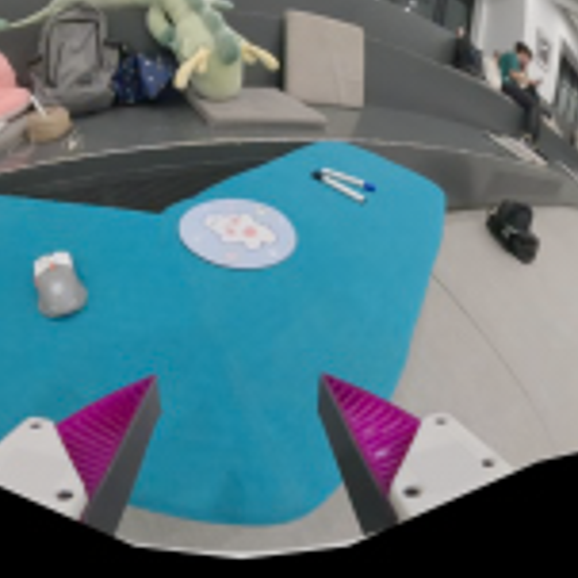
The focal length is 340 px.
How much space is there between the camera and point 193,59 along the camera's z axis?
84.6 centimetres

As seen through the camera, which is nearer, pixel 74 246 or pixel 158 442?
pixel 158 442

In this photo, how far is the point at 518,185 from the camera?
207.2 centimetres

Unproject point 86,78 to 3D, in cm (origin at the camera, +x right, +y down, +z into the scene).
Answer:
(-67.2, -71.1, 81.3)

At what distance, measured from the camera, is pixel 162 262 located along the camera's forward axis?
1.563 feet

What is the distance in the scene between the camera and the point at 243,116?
0.978m

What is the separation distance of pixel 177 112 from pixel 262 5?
1.179 m

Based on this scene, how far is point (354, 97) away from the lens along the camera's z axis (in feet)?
4.949

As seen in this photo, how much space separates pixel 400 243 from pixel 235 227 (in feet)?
1.098

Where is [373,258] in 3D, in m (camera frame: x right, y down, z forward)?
(0.154, -0.053, 0.594)

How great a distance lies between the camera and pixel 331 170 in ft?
2.771

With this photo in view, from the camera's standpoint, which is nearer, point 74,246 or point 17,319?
point 17,319

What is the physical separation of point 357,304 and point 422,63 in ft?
6.762

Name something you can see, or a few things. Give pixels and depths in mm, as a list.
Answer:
- green plush toy [158, 5]: 836 mm
- small grey mouse [59, 285]: 353 mm
- teal desk mat [177, 365]: 362 mm
- box [315, 51]: 1277 mm

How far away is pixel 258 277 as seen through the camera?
1.625 ft

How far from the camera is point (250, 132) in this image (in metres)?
0.962

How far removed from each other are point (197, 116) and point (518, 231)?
1.827m

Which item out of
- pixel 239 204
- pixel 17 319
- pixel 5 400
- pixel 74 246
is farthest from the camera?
pixel 239 204
